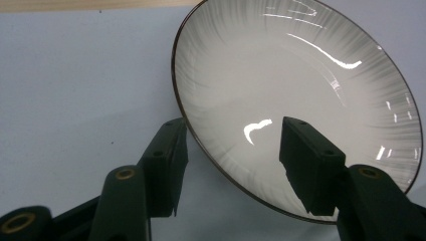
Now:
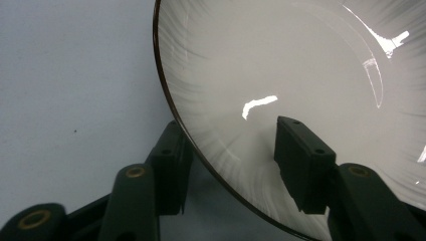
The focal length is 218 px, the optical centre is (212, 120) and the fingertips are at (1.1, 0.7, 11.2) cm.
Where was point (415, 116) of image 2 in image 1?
[373, 128]
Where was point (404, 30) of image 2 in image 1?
[358, 61]
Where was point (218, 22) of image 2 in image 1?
[217, 61]
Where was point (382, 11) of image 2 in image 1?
[343, 48]
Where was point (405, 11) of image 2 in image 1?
[360, 47]
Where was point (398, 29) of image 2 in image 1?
[356, 61]
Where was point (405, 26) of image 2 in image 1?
[361, 59]
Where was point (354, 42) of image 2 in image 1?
[323, 72]
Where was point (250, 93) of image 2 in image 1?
[245, 112]
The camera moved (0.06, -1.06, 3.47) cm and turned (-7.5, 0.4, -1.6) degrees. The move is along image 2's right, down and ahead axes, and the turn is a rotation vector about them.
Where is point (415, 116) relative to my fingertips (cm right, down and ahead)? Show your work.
In image 1: (373, 128)
Lens distortion: small
Corrected for the turn = (373, 128) rotated by (7.5, -0.4, 1.6) degrees = (371, 104)
Disparity in x = 371 - 415 = -44 px
Pixels from centre = 371 - 212 = 159 px
Depth = (focal length * move right - pixels from centre * move ahead) / disparity = (218 * 0.06 - 159 * 3.47) / (-44) = (13.08 - 551.73) / (-44) = -538.65 / (-44) = 12.2 cm
Right of the camera = (x - centre x) * depth / focal length = (415 - 212) * 12.2 / 218 = 11.4 cm
Down from the camera = (y - centre y) * depth / focal length = (116 - 120) * 12.2 / 218 = -0.2 cm
Offset = (right, down, depth) - fingertips = (11.4, -0.2, 12.2) - (1.1, 0.7, 11.2) = (10.3, -0.9, 1.0) cm
Between the fingers? no
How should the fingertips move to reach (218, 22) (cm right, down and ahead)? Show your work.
In image 1: (217, 61)
Lens distortion: small
Corrected for the turn = (217, 61) rotated by (7.5, -0.4, 1.6) degrees = (218, 29)
Disparity in y = 29 - 22 = 7 px, too small to triangulate
Estimated depth ≈ 12.3 cm
Right of the camera = (x - centre x) * depth / focal length = (218 - 212) * 12.3 / 218 = 0.3 cm
Down from the camera = (y - centre y) * depth / focal length = (22 - 120) * 12.3 / 218 = -5.5 cm
Offset = (right, down, depth) - fingertips = (0.3, -5.5, 12.3) - (1.1, 0.7, 11.2) = (-0.8, -6.2, 1.1) cm
Between the fingers? no
